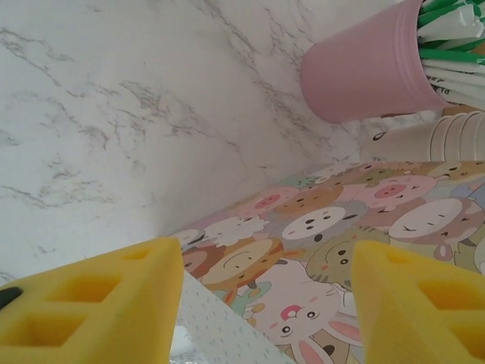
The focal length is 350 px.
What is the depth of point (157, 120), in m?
0.328
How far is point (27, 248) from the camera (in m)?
0.271
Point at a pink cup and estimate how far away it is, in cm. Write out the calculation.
Pixel: (361, 74)
Opposite edges: (358, 23), (380, 115)
Apparent span = sqrt((380 - 358)^2 + (115 - 23)^2) = 95 px
True span ≈ 9.7 cm
Distance = focal length * true span / apparent span = 350 * 9.7 / 95 = 35.7 cm
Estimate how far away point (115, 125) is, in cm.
30.9
